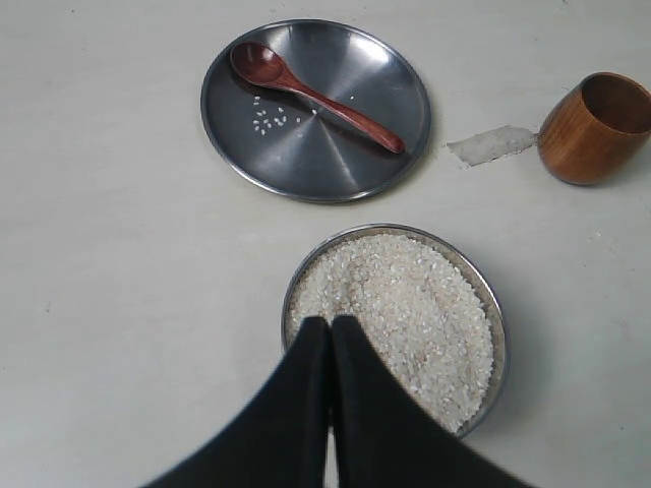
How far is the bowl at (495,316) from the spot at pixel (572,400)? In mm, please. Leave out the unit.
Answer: 105
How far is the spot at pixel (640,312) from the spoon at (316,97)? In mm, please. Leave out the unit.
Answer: 317
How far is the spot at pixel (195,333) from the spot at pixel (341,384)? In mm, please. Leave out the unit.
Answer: 278
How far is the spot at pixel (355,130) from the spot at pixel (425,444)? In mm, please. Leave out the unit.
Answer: 394
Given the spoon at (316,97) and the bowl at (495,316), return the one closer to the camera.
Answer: bowl
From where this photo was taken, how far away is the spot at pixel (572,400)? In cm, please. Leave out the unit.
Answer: 36.0
